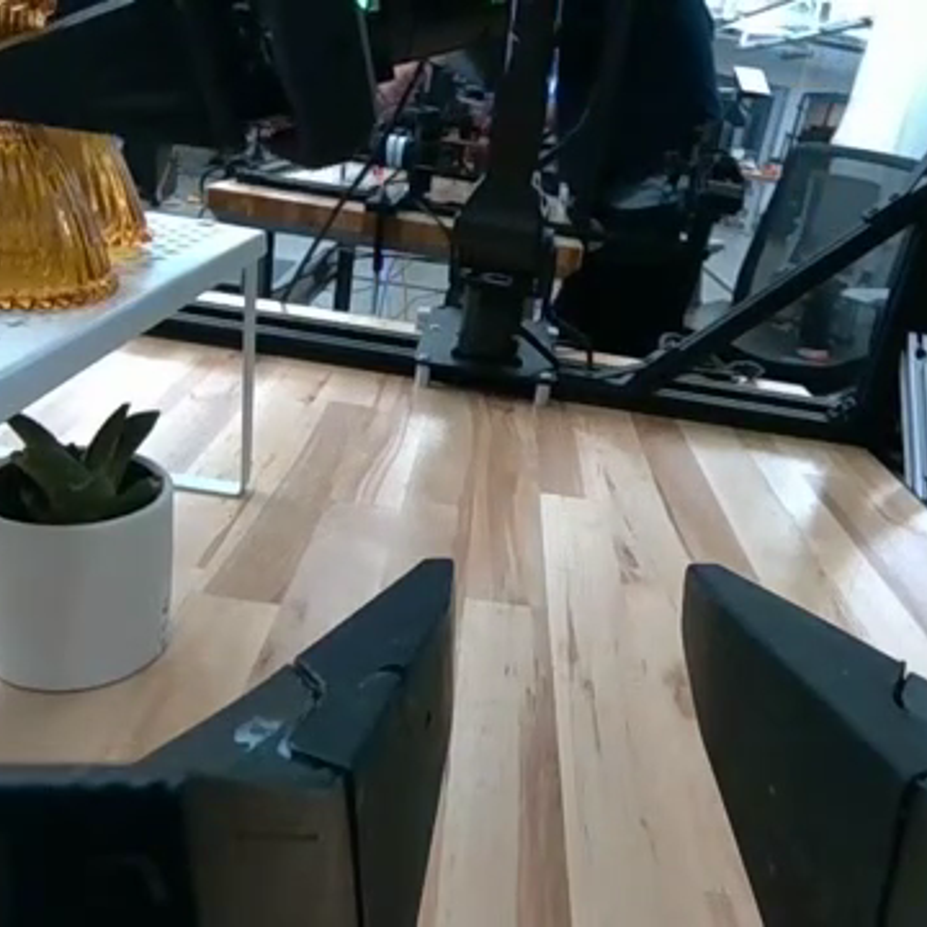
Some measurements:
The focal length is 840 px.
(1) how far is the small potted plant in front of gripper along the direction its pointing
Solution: 20.3 centimeters
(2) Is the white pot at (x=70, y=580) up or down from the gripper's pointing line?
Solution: Down
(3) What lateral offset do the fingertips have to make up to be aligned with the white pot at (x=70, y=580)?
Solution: Left: 17.6 centimeters
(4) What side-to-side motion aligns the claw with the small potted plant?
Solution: Left: 18.2 centimeters
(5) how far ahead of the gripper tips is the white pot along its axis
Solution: 18.5 centimeters
